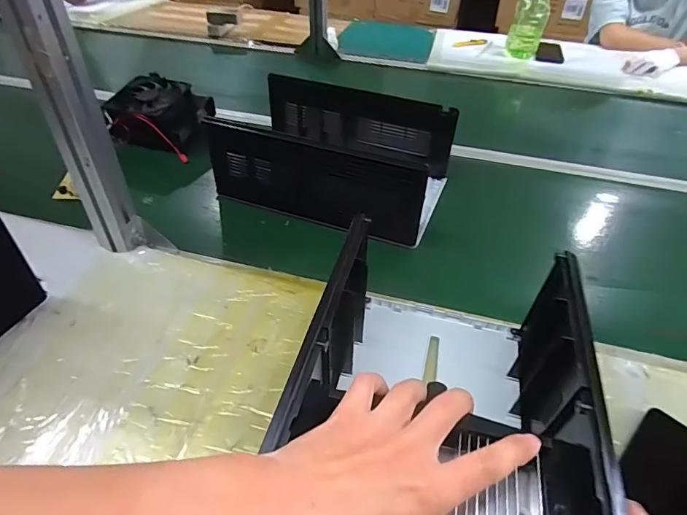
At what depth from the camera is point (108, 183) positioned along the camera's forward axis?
528mm

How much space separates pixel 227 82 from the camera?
6.337ft

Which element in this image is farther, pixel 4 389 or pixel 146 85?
pixel 146 85

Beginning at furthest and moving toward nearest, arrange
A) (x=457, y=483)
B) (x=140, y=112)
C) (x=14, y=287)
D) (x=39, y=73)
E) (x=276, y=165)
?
(x=140, y=112), (x=276, y=165), (x=14, y=287), (x=39, y=73), (x=457, y=483)

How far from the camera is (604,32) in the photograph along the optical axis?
4.339 feet

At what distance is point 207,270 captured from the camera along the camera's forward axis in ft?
1.846

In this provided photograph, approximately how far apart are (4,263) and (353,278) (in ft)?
1.210

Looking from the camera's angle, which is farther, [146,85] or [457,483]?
[146,85]

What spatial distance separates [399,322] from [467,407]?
0.221m

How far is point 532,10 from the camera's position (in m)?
1.150

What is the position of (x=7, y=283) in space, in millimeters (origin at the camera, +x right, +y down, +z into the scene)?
(-358, 28, 473)

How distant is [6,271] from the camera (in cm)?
46.8

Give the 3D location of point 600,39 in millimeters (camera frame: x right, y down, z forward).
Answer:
(777, -658, 1340)

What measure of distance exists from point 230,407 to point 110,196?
0.969 ft

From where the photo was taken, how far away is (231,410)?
0.431 metres

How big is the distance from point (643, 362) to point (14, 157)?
174.9cm

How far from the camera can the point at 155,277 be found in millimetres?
552

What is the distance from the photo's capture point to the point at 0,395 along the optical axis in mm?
437

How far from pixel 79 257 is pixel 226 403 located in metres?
0.327

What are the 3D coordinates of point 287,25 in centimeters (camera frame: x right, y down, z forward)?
(-18.0, -74.9, 143.4)

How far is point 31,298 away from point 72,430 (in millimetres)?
175

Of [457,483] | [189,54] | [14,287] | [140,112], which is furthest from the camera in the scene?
[189,54]

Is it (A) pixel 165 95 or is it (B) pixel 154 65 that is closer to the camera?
(A) pixel 165 95
